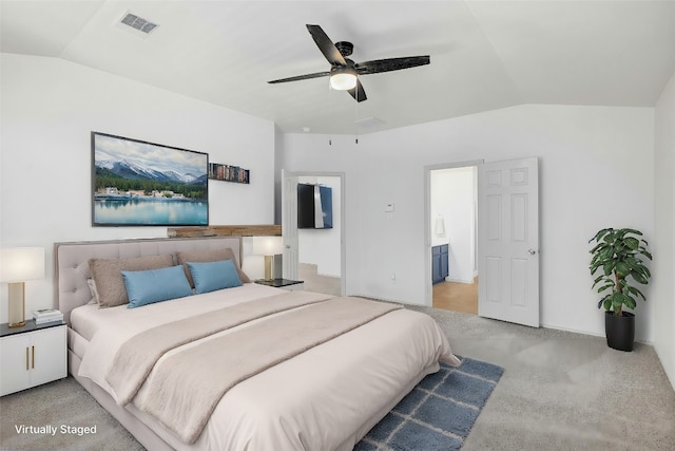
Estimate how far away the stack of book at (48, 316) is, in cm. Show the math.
Endpoints: (33, 318), (63, 314)
Actual size ~ 24.1 cm
Apparent size = sqrt((63 - 33)**2 + (318 - 314)**2) = 30 px
Focal length ~ 350 px
Distance from the camera = focal length * actual size / apparent size = 350 * 24.1 / 30 = 281.2 cm
